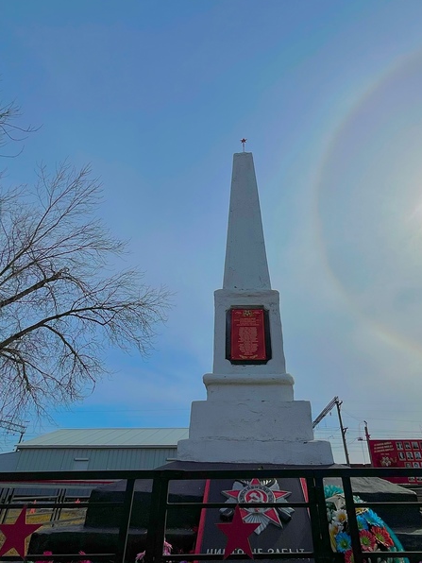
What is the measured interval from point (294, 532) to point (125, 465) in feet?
76.2

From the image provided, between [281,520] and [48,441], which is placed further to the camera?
[48,441]

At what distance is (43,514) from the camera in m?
14.4

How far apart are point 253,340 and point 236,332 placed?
1.11 ft

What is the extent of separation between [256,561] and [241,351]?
143 inches

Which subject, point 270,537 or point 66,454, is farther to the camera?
point 66,454

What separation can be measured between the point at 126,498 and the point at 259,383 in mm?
4168

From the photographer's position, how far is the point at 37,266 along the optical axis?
7990mm

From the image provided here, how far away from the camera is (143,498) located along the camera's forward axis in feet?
15.1

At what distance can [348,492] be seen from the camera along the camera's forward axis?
270cm

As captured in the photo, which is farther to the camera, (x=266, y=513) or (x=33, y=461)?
(x=33, y=461)

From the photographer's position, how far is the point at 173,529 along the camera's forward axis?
4373 mm

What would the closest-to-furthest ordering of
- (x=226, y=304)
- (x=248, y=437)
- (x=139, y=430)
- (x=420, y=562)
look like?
(x=420, y=562) < (x=248, y=437) < (x=226, y=304) < (x=139, y=430)

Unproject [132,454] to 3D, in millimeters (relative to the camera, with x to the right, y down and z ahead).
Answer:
(-4672, 10546, 25688)

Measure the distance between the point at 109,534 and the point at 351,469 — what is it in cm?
273

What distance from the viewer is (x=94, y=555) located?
8.29 feet

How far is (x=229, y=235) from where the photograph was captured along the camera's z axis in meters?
8.58

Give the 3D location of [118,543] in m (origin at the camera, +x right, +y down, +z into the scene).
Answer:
(-0.57, 1.63, 2.66)

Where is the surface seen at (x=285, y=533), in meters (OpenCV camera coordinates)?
(0.74, 2.46, 4.06)

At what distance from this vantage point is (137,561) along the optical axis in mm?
3864

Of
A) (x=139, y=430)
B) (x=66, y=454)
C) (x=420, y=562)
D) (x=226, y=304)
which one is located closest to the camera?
(x=420, y=562)

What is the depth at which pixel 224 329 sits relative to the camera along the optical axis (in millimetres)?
7409

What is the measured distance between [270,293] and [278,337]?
87 centimetres
